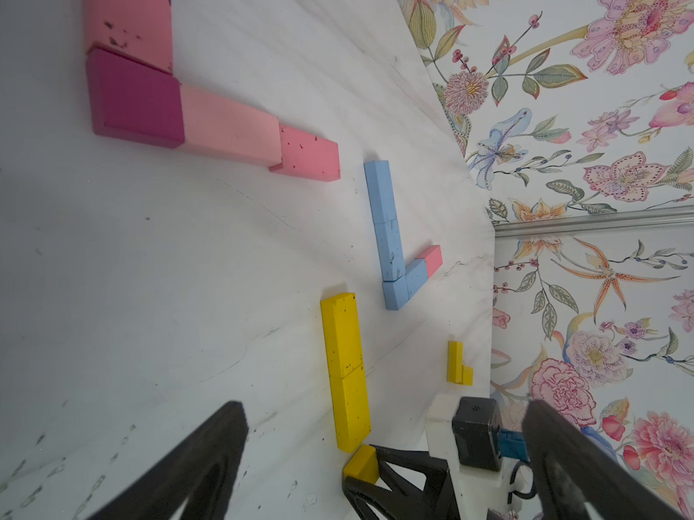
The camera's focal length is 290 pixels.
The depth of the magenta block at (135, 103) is 5.0 inches.
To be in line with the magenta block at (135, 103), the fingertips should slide 4.3 inches to the left.
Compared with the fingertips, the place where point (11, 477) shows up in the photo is lower.
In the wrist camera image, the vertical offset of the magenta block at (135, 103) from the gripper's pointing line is 3.4 inches up.
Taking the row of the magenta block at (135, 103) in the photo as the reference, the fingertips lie below it.
